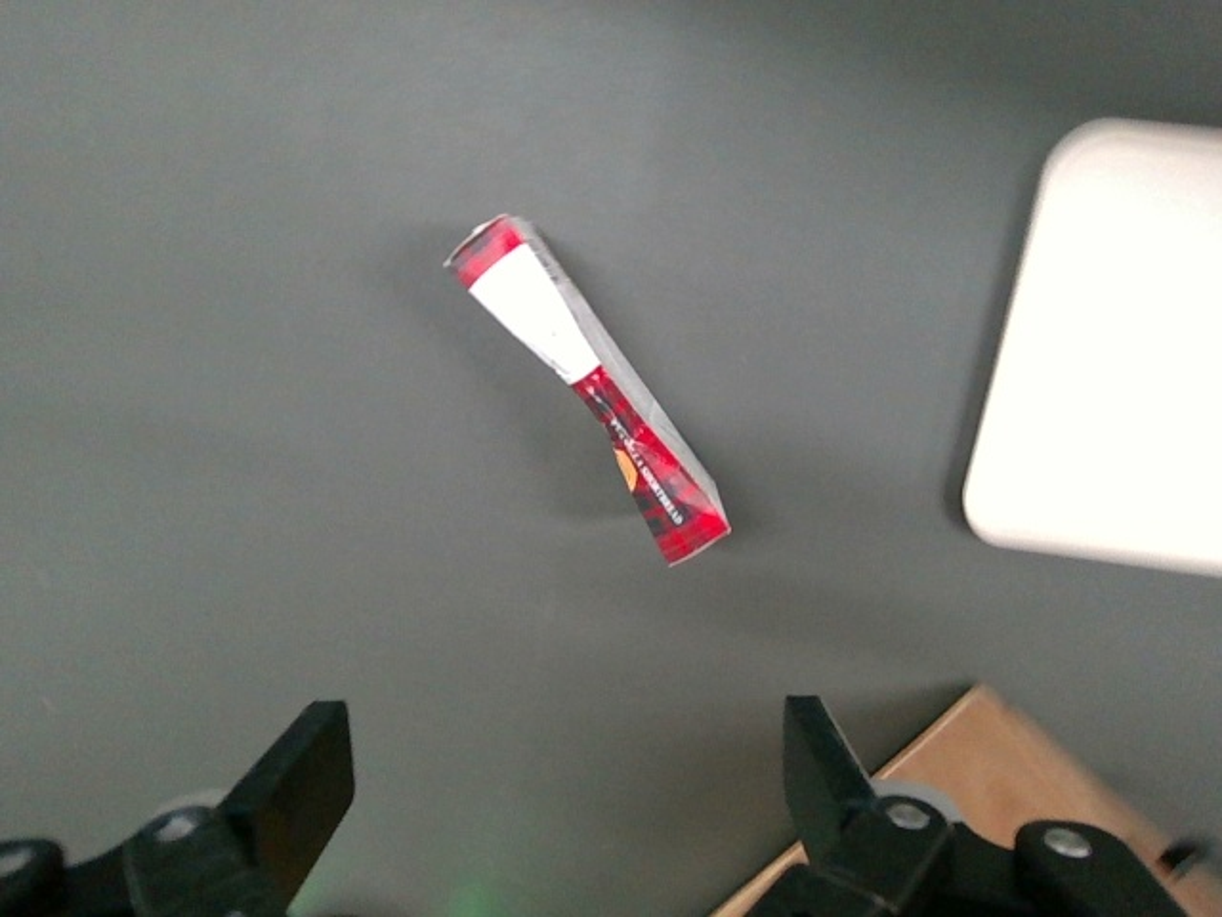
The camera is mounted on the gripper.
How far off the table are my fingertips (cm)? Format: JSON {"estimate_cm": 35.4}
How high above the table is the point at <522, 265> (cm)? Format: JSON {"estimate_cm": 10.3}
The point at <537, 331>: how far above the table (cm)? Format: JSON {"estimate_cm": 10.3}
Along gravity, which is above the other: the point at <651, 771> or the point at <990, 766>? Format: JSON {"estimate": "point at <990, 766>"}
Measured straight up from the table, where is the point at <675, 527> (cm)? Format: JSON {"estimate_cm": 10.4}
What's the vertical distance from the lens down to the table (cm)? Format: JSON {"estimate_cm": 49.5}
